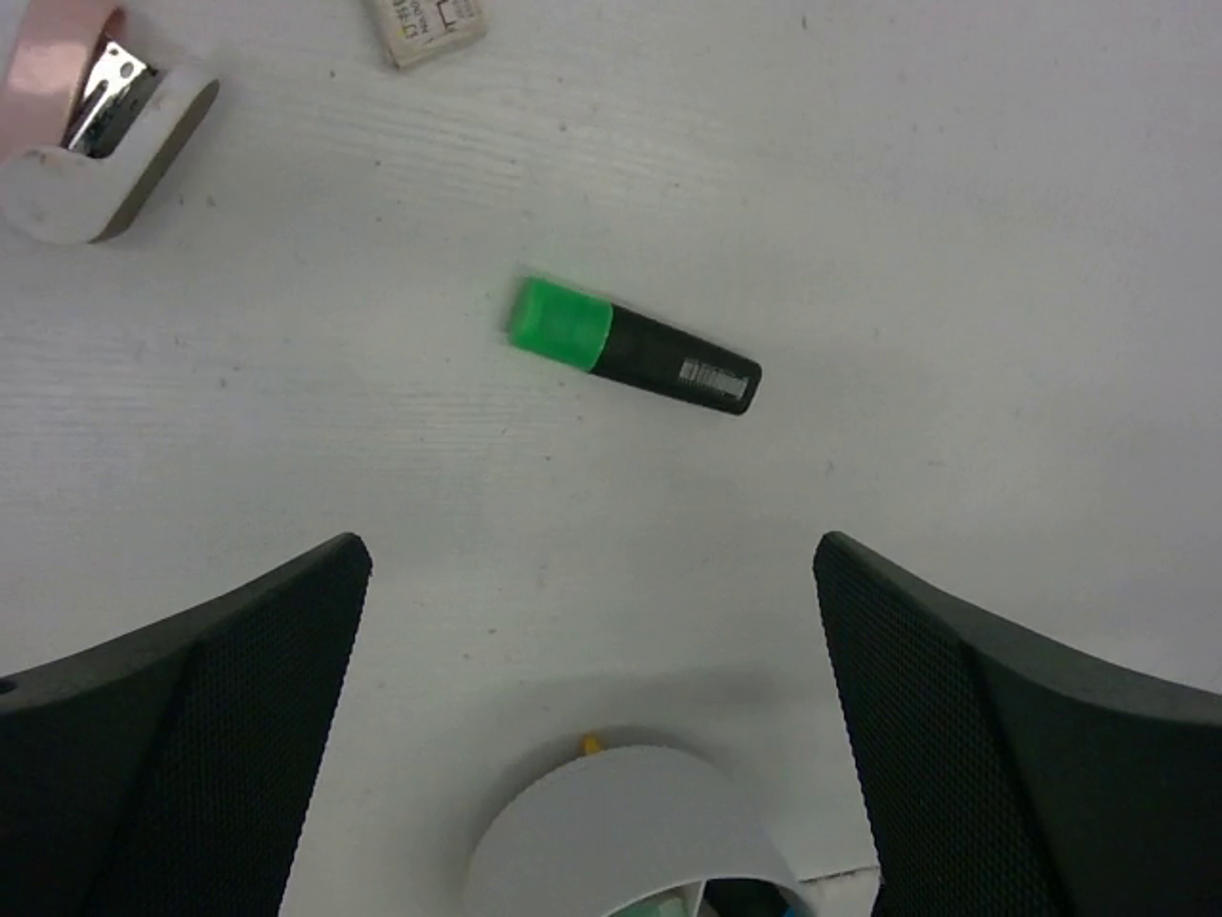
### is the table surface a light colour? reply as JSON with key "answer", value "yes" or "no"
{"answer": "yes"}

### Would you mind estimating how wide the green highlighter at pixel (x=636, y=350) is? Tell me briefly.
0.026m wide.

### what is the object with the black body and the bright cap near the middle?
It's a highlighter with a green cap.

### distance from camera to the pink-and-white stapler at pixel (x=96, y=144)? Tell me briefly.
0.199m, roughly.

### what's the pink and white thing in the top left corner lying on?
It's lying on the pale tabletop.

